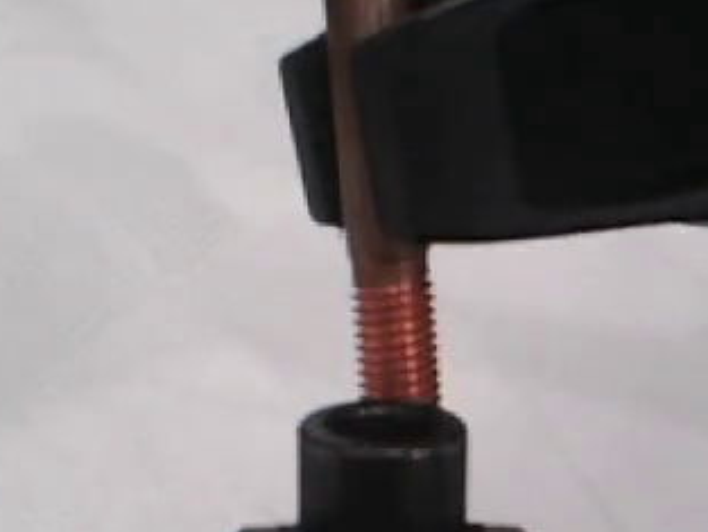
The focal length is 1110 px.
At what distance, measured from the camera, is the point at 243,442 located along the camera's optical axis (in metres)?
0.46

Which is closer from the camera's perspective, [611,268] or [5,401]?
[5,401]

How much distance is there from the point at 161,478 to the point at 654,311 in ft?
1.17

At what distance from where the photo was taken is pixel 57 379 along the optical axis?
438 millimetres

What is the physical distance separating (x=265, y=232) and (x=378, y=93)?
0.44 m

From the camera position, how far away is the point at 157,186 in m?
0.54

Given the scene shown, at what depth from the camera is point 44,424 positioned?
16.60 inches

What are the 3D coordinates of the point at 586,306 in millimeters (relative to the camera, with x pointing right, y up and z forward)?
(135, -24, 643)

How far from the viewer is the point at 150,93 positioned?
58.6 centimetres

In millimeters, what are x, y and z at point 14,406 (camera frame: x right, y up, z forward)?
(-128, -53, 421)

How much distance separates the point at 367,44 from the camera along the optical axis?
114 millimetres

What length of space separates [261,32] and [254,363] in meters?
0.26

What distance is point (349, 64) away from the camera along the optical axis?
0.12 meters

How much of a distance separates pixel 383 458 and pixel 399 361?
0.01 meters

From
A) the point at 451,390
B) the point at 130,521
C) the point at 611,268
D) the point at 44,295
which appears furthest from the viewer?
the point at 611,268

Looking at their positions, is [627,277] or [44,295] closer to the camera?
[44,295]

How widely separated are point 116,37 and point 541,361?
0.28 metres

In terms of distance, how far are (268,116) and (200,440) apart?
0.754 ft

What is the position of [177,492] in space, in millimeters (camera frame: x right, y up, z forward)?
(-68, -87, 428)

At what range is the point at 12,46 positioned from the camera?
22.01 inches

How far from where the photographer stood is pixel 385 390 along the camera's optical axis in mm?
115

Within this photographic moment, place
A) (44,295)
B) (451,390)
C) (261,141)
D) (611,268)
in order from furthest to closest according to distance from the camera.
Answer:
(611,268)
(261,141)
(451,390)
(44,295)
